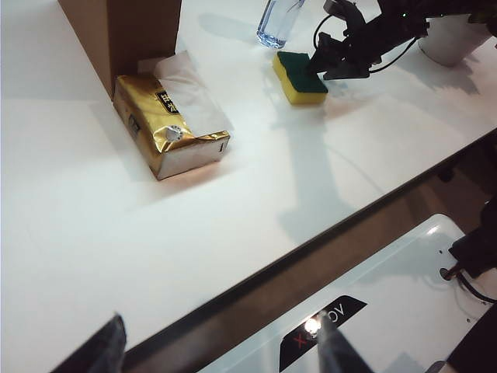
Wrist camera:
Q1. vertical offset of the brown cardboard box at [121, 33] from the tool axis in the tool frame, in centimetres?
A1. 3.6 centimeters up.

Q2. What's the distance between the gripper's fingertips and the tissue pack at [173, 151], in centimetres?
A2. Roughly 35.5 centimeters.

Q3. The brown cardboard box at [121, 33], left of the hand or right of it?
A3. Left.

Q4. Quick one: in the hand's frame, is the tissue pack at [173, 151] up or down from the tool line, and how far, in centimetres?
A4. 9.0 centimeters down.

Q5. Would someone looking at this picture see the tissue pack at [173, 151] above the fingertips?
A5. Yes.

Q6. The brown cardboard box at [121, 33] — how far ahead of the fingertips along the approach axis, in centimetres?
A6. Roughly 39.3 centimeters.

